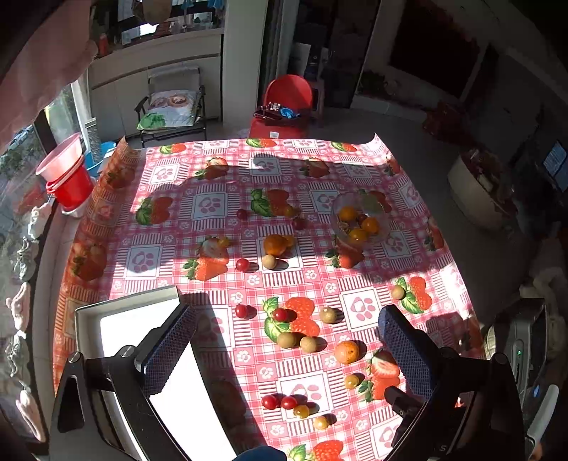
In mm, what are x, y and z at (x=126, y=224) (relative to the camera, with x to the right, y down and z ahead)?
(-332, -36, 368)

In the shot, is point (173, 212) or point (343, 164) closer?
point (173, 212)

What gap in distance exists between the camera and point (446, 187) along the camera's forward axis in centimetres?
152.3

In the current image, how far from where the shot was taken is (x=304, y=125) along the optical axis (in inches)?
47.07

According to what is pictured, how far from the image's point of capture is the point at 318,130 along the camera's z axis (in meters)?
1.609

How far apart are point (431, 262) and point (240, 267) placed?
0.402m

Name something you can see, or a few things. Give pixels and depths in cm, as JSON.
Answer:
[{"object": "red chair", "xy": [284, 103], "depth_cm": 122.5}]

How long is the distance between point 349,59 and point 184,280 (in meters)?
2.348

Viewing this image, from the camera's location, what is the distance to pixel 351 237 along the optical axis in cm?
37.3

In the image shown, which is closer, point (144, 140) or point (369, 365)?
point (369, 365)

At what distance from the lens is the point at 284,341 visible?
283mm

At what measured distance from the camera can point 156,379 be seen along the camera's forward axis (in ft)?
0.205

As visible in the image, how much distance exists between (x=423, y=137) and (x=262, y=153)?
2545mm

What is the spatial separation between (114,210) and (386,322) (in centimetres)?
53.0

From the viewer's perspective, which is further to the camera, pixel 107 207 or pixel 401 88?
pixel 401 88

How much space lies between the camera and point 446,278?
38.3cm

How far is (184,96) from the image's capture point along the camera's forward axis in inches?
44.25

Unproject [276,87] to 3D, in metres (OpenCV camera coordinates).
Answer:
(-0.066, -0.980, 1.142)
